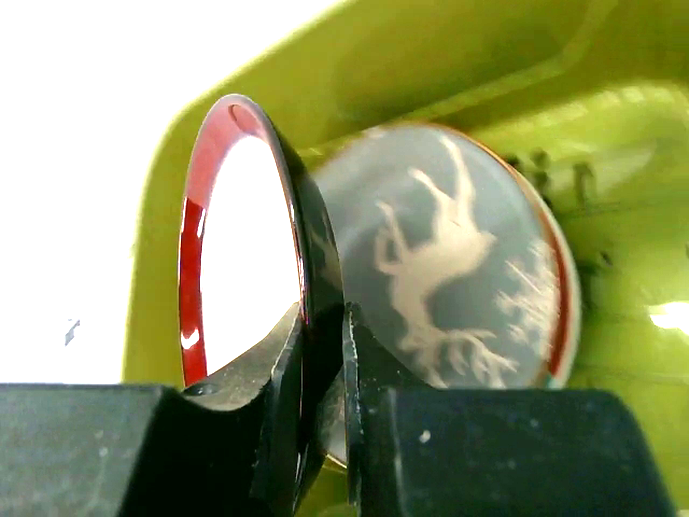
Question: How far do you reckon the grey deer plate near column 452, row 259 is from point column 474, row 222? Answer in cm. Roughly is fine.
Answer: 2 cm

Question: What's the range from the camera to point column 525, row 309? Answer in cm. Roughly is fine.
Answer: 20 cm

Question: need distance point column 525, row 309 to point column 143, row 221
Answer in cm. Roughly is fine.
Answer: 28 cm

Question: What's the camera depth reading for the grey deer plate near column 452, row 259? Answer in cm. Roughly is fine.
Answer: 24 cm

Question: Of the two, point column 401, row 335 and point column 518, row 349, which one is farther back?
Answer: point column 401, row 335

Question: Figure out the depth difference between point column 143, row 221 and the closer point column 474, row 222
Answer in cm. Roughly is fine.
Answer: 10 cm

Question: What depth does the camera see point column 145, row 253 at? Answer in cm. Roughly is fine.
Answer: 33 cm

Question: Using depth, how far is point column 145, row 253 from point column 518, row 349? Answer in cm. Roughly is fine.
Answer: 28 cm

